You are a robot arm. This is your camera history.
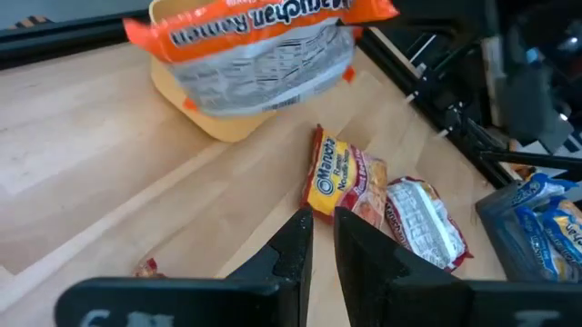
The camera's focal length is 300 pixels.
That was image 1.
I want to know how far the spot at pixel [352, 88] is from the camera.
53.6cm
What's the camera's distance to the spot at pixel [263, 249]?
7.1cm
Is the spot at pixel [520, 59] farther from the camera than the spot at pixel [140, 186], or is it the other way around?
The spot at pixel [140, 186]
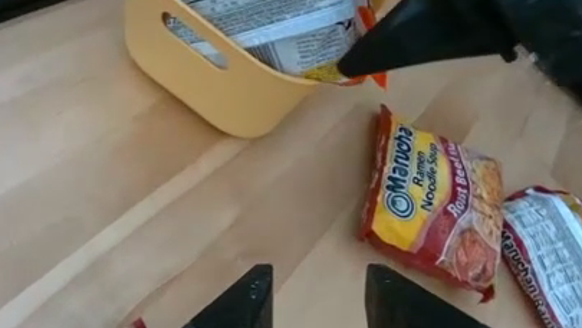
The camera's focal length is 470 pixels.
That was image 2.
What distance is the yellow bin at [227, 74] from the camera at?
27.4cm
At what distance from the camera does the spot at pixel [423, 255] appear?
31.1cm
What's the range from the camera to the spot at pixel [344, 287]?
29.7cm
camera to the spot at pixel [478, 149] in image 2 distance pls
45.3cm
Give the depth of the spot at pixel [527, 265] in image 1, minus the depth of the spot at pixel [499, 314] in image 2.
13.2cm
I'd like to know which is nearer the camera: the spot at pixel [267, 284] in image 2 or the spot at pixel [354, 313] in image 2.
The spot at pixel [267, 284] in image 2
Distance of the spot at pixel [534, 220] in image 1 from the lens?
48.9cm
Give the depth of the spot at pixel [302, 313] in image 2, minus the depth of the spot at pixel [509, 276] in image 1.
-22.3cm
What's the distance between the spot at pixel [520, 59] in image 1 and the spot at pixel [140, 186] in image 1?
28.1cm
